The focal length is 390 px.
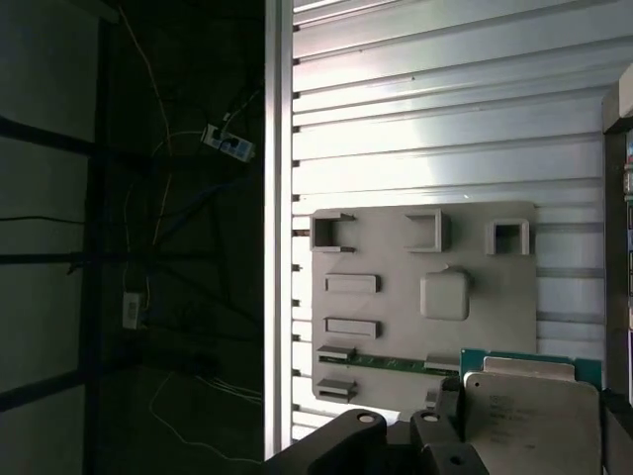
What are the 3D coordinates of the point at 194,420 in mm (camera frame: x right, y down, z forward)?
(-444, 646, 1439)

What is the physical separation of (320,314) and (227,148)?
1.140 metres

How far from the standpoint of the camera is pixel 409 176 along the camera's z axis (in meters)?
0.375

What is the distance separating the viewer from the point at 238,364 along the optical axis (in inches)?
54.28

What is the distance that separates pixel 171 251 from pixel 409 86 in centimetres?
129.6

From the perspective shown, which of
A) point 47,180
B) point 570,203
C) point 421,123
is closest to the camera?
point 570,203

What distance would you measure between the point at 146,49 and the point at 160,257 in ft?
2.740

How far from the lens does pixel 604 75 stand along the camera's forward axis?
32.0 cm

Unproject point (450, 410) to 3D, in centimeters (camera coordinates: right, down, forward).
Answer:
(4.8, 5.8, 13.6)

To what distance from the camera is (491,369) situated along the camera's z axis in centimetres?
15.7

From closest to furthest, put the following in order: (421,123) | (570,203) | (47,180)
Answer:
(570,203) → (421,123) → (47,180)

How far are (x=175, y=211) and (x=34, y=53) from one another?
70.4 centimetres

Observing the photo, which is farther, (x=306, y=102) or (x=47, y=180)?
(x=47, y=180)

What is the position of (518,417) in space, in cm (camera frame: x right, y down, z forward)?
(7.7, 6.4, 14.5)

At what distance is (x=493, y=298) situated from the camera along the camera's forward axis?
0.343 meters

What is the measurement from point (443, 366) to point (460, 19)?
31.7 cm

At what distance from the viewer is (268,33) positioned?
430 mm

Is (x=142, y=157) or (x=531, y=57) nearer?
(x=531, y=57)

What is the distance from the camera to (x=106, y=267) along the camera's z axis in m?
1.611

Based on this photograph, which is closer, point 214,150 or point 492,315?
point 492,315

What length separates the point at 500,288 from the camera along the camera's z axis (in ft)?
1.120

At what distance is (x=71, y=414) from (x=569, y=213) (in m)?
1.855

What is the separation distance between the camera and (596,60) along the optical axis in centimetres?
32.2
